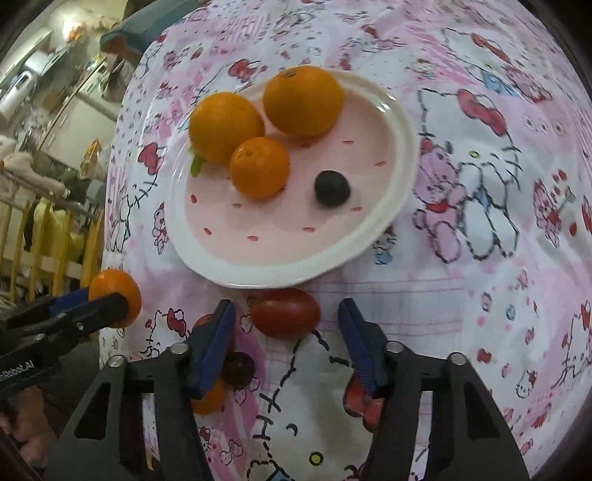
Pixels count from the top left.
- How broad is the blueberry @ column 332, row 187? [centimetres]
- 2.2 cm
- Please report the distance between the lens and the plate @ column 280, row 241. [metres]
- 0.148 m
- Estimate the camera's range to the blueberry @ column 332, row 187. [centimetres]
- 13.4 cm
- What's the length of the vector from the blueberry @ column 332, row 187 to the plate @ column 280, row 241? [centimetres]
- 4.7 cm
